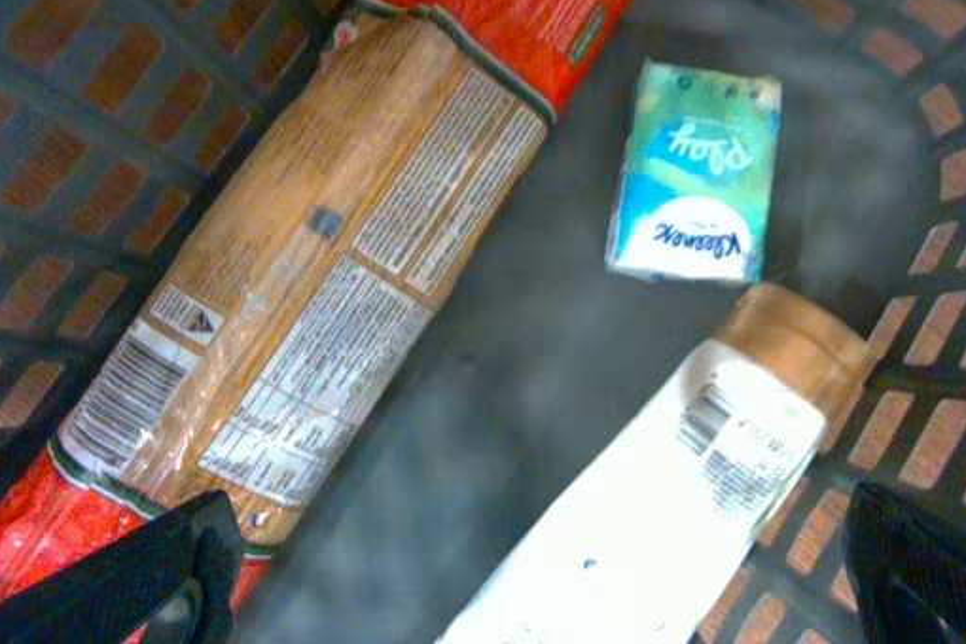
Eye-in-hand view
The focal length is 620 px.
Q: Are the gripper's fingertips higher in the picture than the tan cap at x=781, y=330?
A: no
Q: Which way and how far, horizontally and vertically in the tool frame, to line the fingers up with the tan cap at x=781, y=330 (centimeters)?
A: right 7.6 cm, then down 2.3 cm
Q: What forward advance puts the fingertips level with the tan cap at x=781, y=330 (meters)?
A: approx. 0.104 m
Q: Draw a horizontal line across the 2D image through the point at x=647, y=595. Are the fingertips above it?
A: yes
